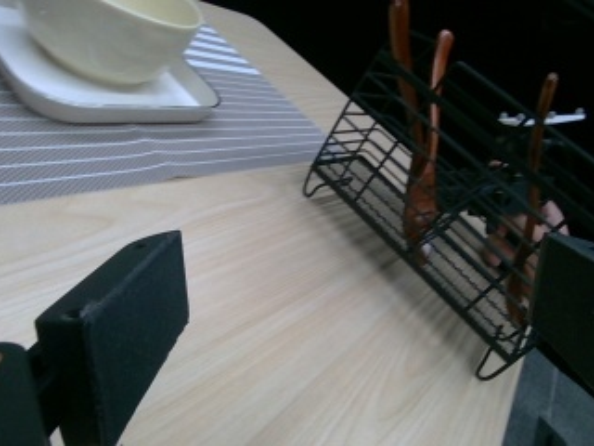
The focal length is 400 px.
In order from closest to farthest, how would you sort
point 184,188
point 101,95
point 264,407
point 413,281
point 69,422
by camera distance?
point 69,422, point 264,407, point 184,188, point 101,95, point 413,281

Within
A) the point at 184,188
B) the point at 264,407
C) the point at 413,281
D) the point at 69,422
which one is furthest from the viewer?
the point at 413,281

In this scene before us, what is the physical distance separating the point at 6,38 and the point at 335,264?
0.274 m

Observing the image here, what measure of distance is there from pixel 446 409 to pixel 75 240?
0.224m

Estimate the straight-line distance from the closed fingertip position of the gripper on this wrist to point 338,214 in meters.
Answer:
0.231

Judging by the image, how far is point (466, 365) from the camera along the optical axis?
27.6 cm

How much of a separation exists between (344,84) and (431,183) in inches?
51.82

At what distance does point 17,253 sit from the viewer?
7.04 inches

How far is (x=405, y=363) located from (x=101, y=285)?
0.218m

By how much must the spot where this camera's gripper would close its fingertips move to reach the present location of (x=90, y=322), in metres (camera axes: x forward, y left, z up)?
(-0.051, 0.048, -0.008)

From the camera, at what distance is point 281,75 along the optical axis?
0.530 meters

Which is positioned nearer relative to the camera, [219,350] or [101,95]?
[219,350]

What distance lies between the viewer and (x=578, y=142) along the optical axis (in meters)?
1.117

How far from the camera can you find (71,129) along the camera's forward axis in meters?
0.253

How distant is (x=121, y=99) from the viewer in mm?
299

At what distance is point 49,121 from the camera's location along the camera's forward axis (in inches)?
9.77

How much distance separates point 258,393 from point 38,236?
0.123m

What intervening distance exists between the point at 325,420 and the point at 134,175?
0.178 metres

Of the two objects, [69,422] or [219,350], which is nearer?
[69,422]

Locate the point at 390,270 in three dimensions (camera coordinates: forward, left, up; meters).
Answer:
(0.318, -0.075, -0.038)

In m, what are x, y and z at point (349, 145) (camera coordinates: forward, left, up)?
(0.474, -0.063, 0.091)

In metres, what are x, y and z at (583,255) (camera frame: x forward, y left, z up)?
(0.078, -0.059, -0.007)

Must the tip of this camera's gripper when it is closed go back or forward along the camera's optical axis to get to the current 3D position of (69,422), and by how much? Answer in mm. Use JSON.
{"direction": "back", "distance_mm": 48}

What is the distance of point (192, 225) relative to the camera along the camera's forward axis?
0.801ft

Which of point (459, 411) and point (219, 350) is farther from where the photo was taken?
point (459, 411)

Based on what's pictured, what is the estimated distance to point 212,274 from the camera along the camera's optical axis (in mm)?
224

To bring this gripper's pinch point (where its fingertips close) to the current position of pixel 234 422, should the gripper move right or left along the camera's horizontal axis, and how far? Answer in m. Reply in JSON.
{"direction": "left", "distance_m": 0.043}
